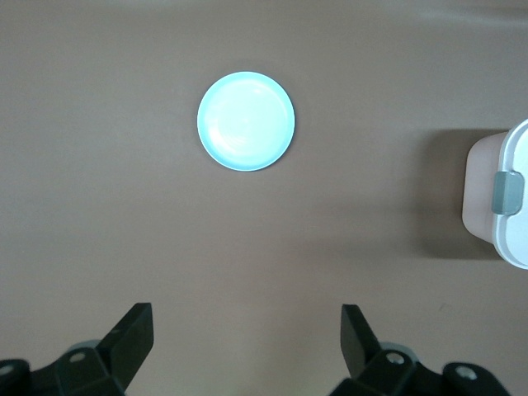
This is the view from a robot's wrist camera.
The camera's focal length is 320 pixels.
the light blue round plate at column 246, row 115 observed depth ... 62 cm
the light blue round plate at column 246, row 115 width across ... 18 cm
